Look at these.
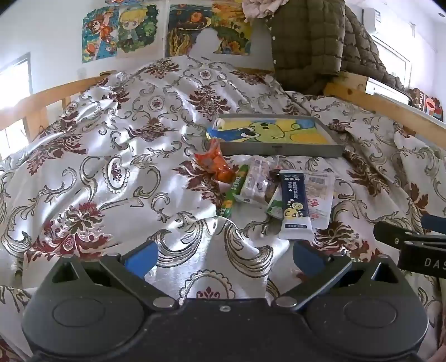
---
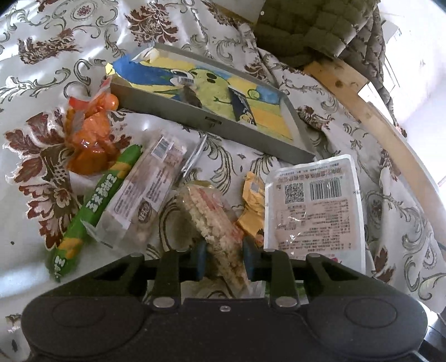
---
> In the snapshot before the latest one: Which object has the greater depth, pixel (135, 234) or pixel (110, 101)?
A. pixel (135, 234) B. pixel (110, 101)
B
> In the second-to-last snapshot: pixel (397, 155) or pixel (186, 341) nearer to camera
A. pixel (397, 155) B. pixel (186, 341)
B
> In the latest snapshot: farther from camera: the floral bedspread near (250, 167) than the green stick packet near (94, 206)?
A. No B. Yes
B
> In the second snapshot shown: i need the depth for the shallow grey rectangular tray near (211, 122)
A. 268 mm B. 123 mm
A
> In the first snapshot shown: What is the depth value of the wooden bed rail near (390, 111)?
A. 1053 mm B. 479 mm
B
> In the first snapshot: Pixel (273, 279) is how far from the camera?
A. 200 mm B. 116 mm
A
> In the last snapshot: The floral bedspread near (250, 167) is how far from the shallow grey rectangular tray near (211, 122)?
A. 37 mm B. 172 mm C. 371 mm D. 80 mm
D
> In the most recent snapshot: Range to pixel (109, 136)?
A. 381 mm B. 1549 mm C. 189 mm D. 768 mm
C
